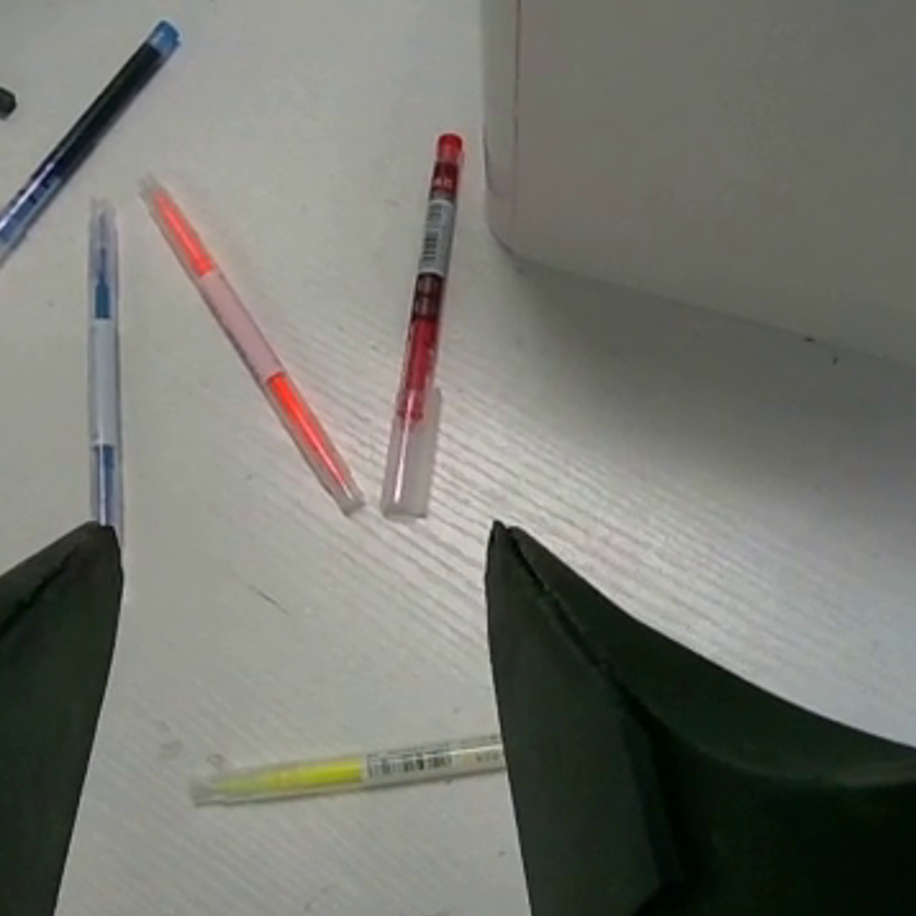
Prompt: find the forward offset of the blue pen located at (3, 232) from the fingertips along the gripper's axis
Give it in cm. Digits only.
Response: 22.1

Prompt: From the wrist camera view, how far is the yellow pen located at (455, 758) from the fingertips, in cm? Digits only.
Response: 17.0

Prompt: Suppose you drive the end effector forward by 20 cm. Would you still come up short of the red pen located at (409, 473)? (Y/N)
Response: N

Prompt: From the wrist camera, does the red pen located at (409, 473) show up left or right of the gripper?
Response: right

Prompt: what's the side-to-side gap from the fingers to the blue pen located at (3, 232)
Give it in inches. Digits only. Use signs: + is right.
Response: -4.9

